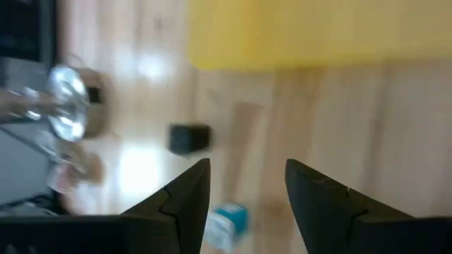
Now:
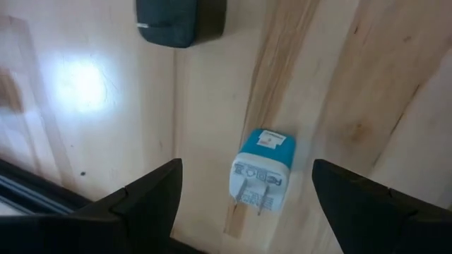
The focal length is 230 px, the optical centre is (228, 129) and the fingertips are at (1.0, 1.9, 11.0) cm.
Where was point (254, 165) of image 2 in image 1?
[218, 220]
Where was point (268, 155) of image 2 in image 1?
[228, 216]
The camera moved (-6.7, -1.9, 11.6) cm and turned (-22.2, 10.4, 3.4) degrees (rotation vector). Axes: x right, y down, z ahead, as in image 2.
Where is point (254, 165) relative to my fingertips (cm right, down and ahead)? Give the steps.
Match in image 1: (218, 220)
Lens distortion: small
Corrected for the turn = (218, 220) rotated by (22.2, -10.4, -3.4) degrees = (180, 129)
Parallax in x = 180 - 254 = -74 px
Pixels from centre = 180 - 228 = -48 px
Depth = (focal length * move right - pixels from centre * move ahead) / parallax = (230 * (-6.7) - (-48) * 11.6) / (-74) = (-1541 - (-556.8)) / (-74) = -984.2 / (-74) = 13.3 cm
Right of the camera = (x - centre x) * depth / focal length = (254 - 228) * 13.3 / 230 = 1.5 cm
Down from the camera = (y - centre y) * depth / focal length = (165 - 129) * 13.3 / 230 = 2.1 cm
From the fingertips = (right, down, depth) - fingertips = (1.5, 2.1, 13.3) - (1.0, 1.9, 11.0) = (0.5, 0.2, 2.3) cm
Between the fingers? no
